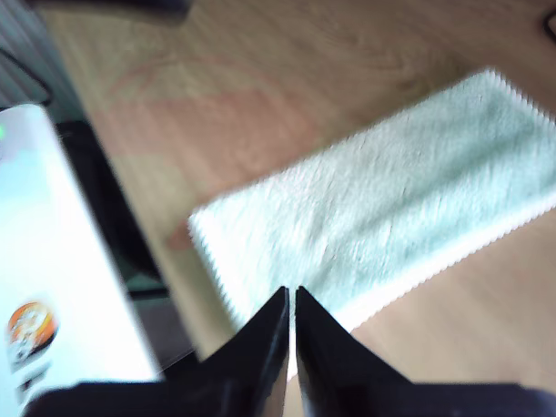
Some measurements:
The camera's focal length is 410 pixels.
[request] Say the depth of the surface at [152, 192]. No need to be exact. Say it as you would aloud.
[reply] fourteen inches
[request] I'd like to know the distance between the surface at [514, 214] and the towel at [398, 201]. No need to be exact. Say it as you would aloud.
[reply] three inches
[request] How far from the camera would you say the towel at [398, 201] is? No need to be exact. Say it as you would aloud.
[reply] twelve inches
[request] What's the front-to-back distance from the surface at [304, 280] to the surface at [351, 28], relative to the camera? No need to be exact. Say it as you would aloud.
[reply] seven inches
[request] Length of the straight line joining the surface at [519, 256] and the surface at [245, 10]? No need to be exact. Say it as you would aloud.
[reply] sixteen inches
